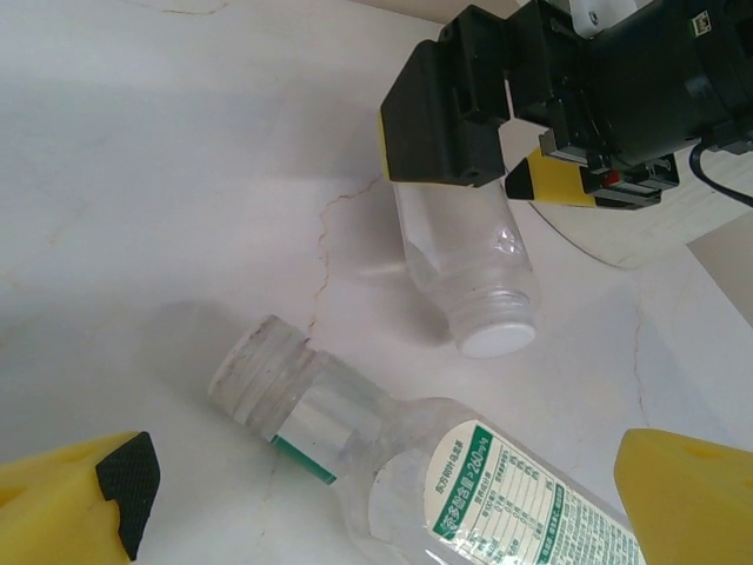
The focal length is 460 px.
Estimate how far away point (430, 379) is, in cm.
24.8
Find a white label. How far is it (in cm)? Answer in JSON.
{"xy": [495, 506], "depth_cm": 15.1}
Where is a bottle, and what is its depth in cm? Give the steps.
Position in the image: (466, 258)
Endpoints: (414, 281), (523, 244)
Size in the image = √((523 − 414)² + (281 − 244)²) = 115 px
True size ≈ 5.6 cm
Distance = focal length × true size / size in the image = 460 × 5.6 / 115 = 22.4 cm
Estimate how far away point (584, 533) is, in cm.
15.8
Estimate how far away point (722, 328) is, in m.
0.469
